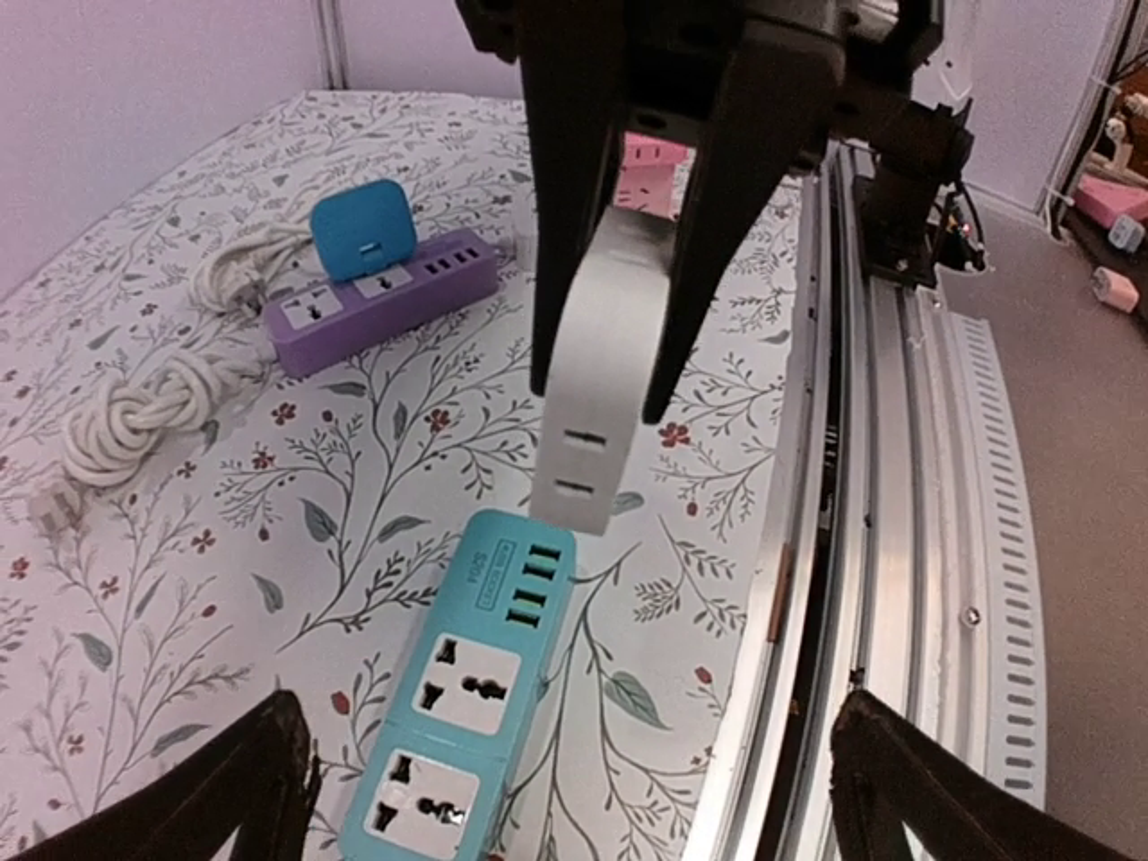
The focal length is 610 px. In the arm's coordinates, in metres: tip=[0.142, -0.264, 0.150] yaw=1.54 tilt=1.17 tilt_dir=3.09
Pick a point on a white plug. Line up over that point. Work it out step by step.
White plug: pixel (601, 384)
Spot straight below the gripper: (552, 819)
Gap right in the image ≈ 0.004 m
Gap up in the image ≈ 0.048 m
Image right, in the arm's axes = (cos(yaw), sin(yaw)) = (cos(1.54), sin(1.54)) = (0.031, 1.000)
Image up, in the arm's axes = (-sin(yaw), cos(yaw)) = (-1.000, 0.031)
Move = gap right · image right + gap up · image up = 0.004 · (0.031, 1.000) + 0.048 · (-1.000, 0.031) = (-0.048, 0.005) m
Target = tip + move = (0.142, -0.264) + (-0.048, 0.005) = (0.094, -0.259) m
Length of the move = √((-0.048)² + 0.005²) = 0.048 m
Lined up already (within 0.02 m)? 0.048 ≥ 0.02, so no
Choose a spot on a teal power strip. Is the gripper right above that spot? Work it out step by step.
Teal power strip: pixel (470, 689)
Spot straight below the gripper: (552, 819)
Gap right in the image ≈ -0.031 m
Gap up in the image ≈ 0.045 m
Image right, in the arm's axes = (cos(yaw), sin(yaw)) = (cos(1.54), sin(1.54)) = (0.031, 1.000)
Image up, in the arm's axes = (-sin(yaw), cos(yaw)) = (-1.000, 0.031)
Move = gap right · image right + gap up · image up = -0.031 · (0.031, 1.000) + 0.045 · (-1.000, 0.031) = (-0.046, -0.030) m
Target = tip + move = (0.142, -0.264) + (-0.046, -0.030) = (0.096, -0.294) m
Length of the move = √((-0.046)² + (-0.030)²) = 0.055 m
Lined up (within 0.02 m)? 0.055 ≥ 0.02, so no
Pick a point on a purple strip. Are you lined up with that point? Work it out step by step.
Purple strip: pixel (386, 296)
Spot straight below the gripper: (552, 819)
Gap right in the image ≈ -0.111 m
Gap up in the image ≈ 0.280 m
Image right, in the arm's axes = (cos(yaw), sin(yaw)) = (cos(1.54), sin(1.54)) = (0.031, 1.000)
Image up, in the arm's axes = (-sin(yaw), cos(yaw)) = (-1.000, 0.031)
Move = gap right · image right + gap up · image up = -0.111 · (0.031, 1.000) + 0.280 · (-1.000, 0.031) = (-0.283, -0.102) m
Target = tip + move = (0.142, -0.264) + (-0.283, -0.102) = (-0.141, -0.366) m
Length of the move = √((-0.283)² + (-0.102)²) = 0.301 m
Lined up (within 0.02 m)? 0.301 ≥ 0.02, so no
